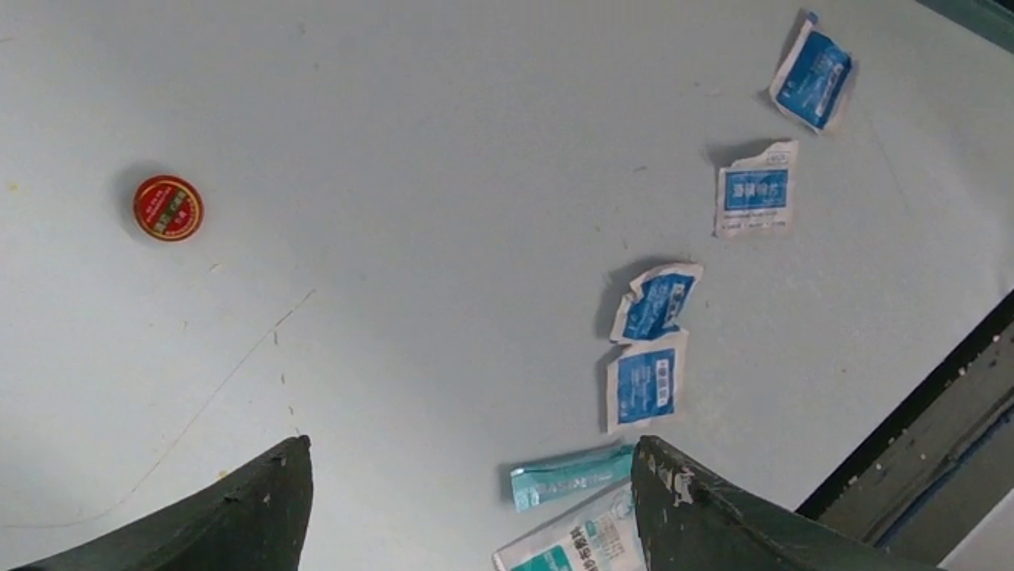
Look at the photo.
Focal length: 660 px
Guess how far the tiny round red tin is from the lens. Give it in inches. Digits only. -> 10.3
I'm about to grab the tiny round red tin. How wide is it, in inches? Digits only. -> 1.0
